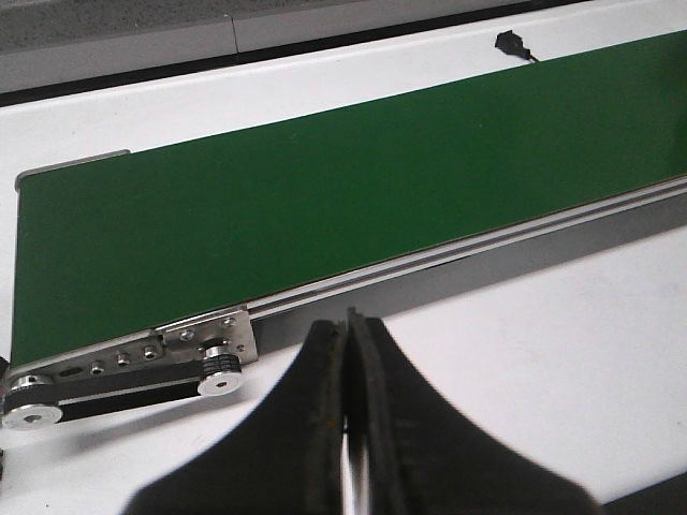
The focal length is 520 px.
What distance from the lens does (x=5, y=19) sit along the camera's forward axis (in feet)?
1.523

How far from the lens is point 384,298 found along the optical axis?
390mm

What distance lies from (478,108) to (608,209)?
0.122 m

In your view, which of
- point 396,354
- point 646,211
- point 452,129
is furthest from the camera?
point 646,211

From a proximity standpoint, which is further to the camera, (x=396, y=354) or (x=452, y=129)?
(x=452, y=129)

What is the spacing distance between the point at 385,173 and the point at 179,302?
0.163 m

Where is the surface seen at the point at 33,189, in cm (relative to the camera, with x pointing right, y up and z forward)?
(-21.4, 3.1, 36.5)

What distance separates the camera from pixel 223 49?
0.558m

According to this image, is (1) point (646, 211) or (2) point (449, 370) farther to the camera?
(1) point (646, 211)

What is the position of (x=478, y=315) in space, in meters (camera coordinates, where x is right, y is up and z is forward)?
(0.096, -0.059, 0.379)

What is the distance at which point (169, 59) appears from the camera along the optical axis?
1.796 feet

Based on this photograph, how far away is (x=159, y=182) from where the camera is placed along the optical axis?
14.53 inches

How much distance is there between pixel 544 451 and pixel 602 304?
0.398 feet

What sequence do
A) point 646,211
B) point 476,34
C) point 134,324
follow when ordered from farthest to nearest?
point 476,34 → point 646,211 → point 134,324

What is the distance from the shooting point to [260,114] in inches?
20.42

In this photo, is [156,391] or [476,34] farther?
[476,34]

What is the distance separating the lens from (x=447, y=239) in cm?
33.7

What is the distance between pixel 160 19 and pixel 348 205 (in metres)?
0.298

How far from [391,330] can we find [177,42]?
1.204 ft

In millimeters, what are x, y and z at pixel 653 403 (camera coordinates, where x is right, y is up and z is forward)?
(197, -109, 339)

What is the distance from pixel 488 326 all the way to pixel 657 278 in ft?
0.453

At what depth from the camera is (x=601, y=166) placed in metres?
0.373

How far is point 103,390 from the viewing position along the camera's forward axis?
28.7 cm
